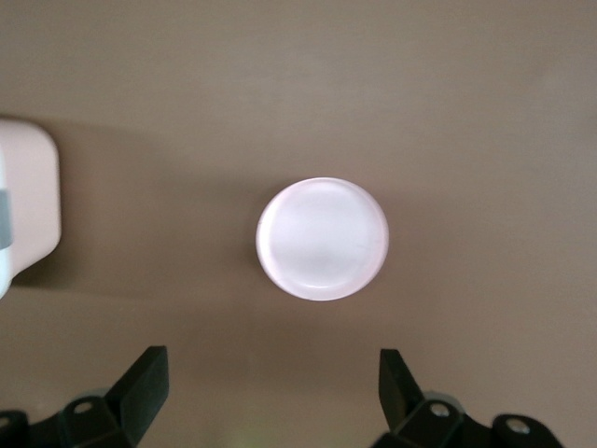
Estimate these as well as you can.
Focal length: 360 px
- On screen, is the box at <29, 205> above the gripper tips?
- Yes
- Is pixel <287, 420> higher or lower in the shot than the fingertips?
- Lower
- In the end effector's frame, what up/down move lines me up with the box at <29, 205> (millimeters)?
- Up 52 mm
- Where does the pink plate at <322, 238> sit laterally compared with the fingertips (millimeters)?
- Right 46 mm
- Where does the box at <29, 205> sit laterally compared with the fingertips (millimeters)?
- Left 318 mm
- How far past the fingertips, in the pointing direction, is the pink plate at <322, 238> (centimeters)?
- 37.3 cm
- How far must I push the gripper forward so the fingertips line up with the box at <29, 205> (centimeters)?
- 28.4 cm
